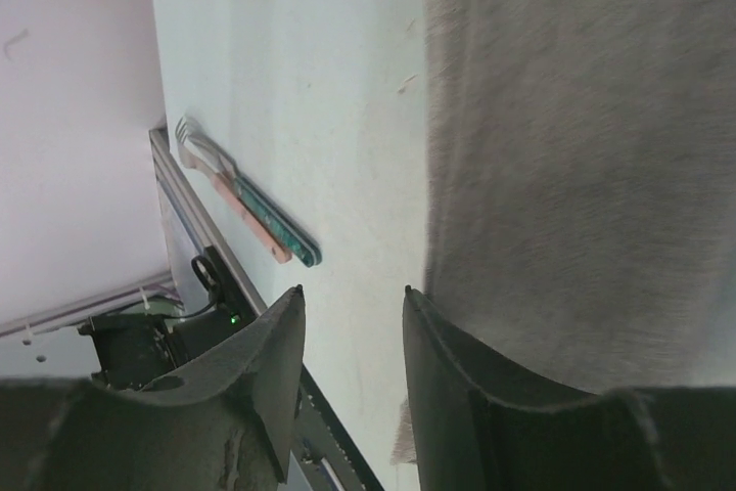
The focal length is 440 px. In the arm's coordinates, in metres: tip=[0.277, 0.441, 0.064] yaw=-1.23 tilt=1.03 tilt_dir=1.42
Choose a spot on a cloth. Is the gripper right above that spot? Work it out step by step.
Cloth: at (601, 97)
Where the gripper would land: (444, 261)
Offset right in the image: about 0.044 m
Offset up in the image: about 0.066 m
Image right, in the arm's axes = (cos(yaw), sin(yaw)) = (cos(-1.23), sin(-1.23)) = (0.334, -0.942)
Image up, in the arm's axes = (-sin(yaw), cos(yaw)) = (0.942, 0.334)
Move = offset right * image right + offset up * image up = 0.044 * (0.334, -0.942) + 0.066 * (0.942, 0.334) = (0.077, -0.019) m
Target = tip + move = (0.277, 0.441) + (0.077, -0.019) = (0.354, 0.422) m
Distance to move = sqrt(0.077^2 + (-0.019)^2) = 0.079 m
Lined up (within 0.02 m)? 0.079 >= 0.02, so no
